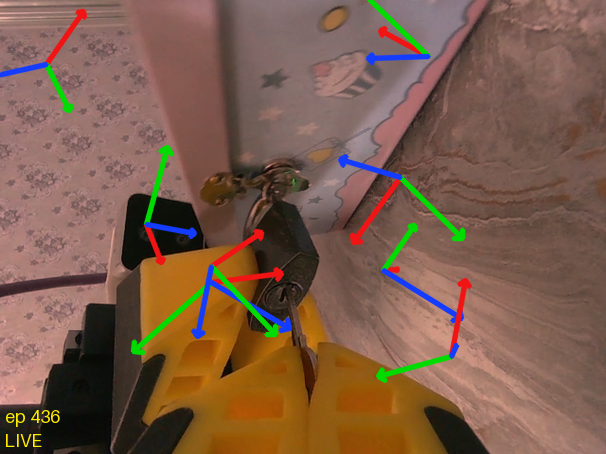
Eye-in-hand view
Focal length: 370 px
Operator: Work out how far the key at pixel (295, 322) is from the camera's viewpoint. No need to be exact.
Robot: 4 inches
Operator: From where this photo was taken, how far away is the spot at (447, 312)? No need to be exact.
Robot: 5 inches
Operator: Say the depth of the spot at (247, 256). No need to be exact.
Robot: 4 inches
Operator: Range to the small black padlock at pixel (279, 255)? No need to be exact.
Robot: 4 inches
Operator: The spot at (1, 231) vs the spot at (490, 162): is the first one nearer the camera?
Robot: No
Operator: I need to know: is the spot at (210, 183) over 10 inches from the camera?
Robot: No
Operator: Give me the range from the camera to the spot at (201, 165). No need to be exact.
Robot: 4 inches
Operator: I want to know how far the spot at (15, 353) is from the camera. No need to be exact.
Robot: 24 inches
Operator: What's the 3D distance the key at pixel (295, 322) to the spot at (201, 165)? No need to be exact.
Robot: 2 inches
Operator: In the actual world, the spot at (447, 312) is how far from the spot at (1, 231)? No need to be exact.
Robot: 30 inches
